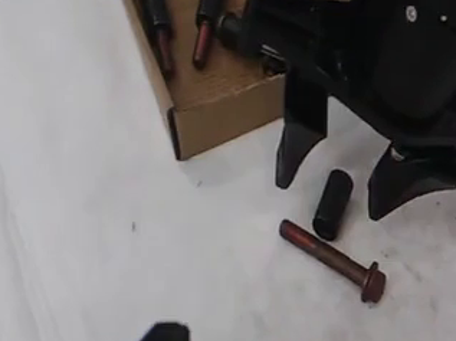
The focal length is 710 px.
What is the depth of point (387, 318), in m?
0.37
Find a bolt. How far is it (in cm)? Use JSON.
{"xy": [370, 279], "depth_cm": 37.3}
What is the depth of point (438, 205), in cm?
41.3
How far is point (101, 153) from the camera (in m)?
0.43
